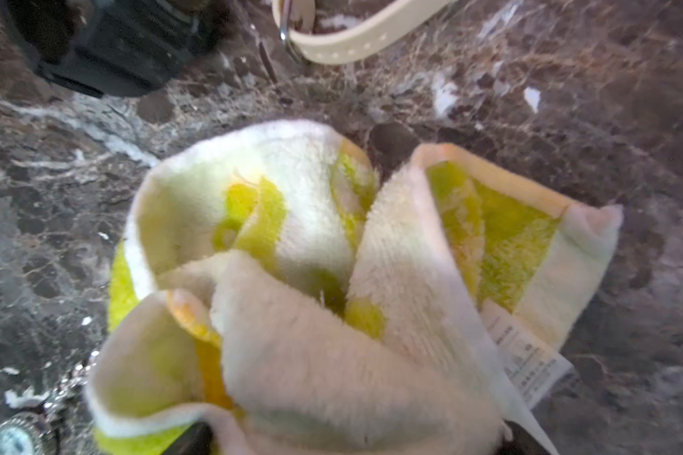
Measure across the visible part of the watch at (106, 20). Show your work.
True size ≈ 7.2 cm
Edges: (5, 20), (213, 20)
Apparent size = 213 - 5 = 208 px
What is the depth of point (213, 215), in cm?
11.7
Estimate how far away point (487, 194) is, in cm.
10.5
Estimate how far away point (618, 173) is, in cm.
11.4
